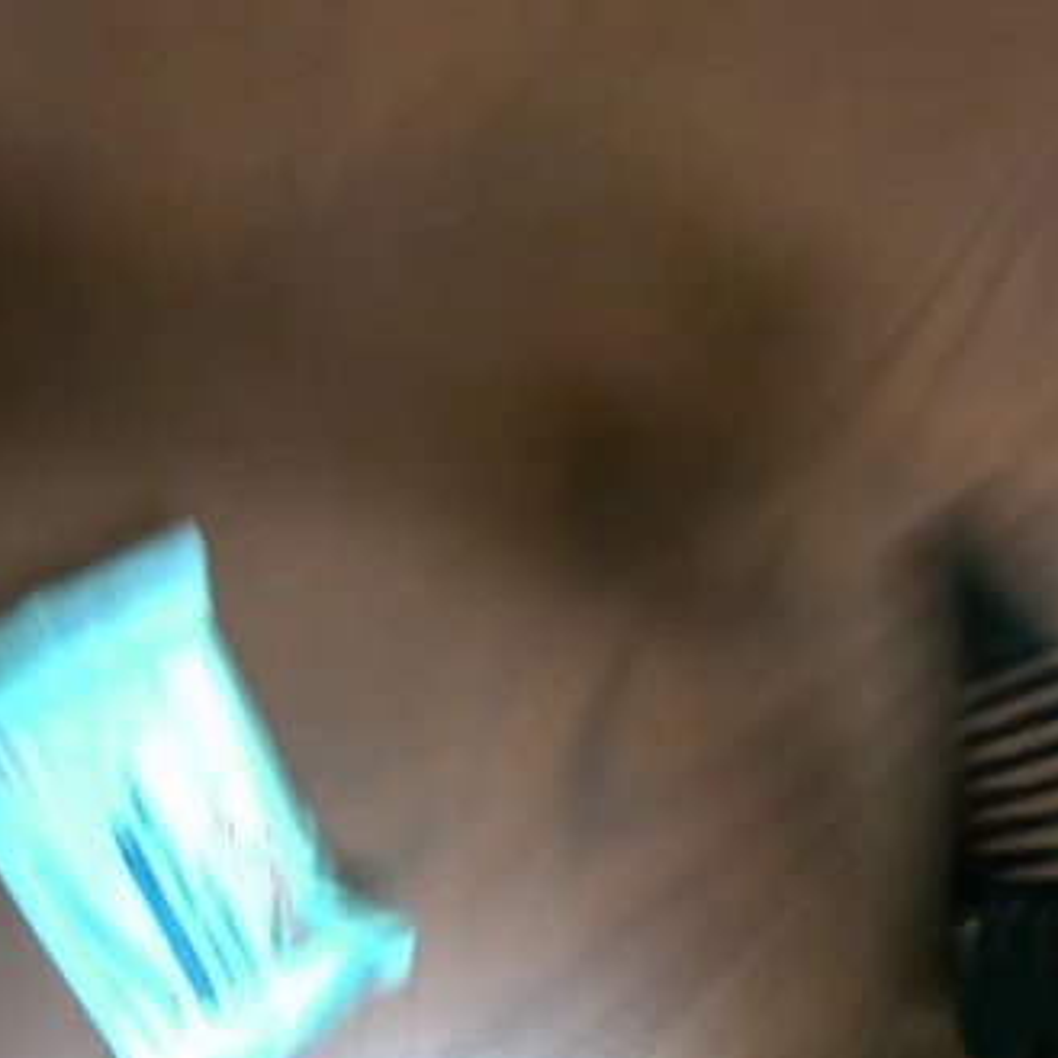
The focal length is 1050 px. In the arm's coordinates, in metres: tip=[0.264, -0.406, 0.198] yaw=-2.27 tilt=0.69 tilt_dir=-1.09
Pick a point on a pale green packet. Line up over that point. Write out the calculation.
Pale green packet: pixel (75, 721)
Going straight down, the gripper lands at: (230, 825)
Offset right in the image ≈ -0.042 m
Offset up in the image ≈ 0.027 m
Image right, in the arm's axes = (cos(yaw), sin(yaw)) = (cos(-2.27), sin(-2.27)) = (-0.644, -0.765)
Image up, in the arm's axes = (-sin(yaw), cos(yaw)) = (0.765, -0.644)
Move = offset right × image right + offset up × image up = -0.042 × (-0.644, -0.765) + 0.027 × (0.765, -0.644) = (0.048, 0.015) m
Target = tip + move = (0.264, -0.406) + (0.048, 0.015) = (0.312, -0.391) m
Distance to move = √(0.048² + 0.015²) = 0.050 m
Already lined up (within 0.02 m)? 0.050 ≥ 0.02, so no
